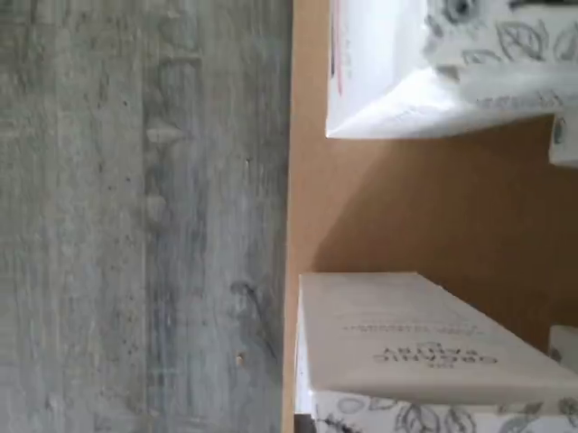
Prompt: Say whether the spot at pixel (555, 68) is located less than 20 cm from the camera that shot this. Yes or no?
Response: yes

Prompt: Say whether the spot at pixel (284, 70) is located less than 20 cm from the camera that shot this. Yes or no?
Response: no

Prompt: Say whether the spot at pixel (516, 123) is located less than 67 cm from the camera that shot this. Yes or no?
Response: yes

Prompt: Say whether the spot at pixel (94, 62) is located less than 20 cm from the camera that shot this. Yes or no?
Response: no

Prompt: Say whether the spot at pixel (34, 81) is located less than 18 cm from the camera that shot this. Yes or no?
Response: no

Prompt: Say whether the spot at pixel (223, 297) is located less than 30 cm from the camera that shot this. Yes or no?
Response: no

